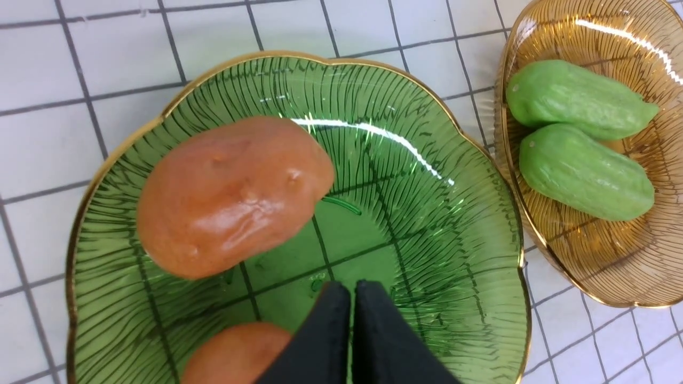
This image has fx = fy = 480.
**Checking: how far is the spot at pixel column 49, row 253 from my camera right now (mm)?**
Roughly 226 millimeters.

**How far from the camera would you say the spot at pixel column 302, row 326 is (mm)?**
Roughly 93 millimeters.

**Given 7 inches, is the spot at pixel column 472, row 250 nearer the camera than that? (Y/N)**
N.

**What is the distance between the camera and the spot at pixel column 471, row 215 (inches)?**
Roughly 12.2 inches.

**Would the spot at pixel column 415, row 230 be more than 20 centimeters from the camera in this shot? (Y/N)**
Y.

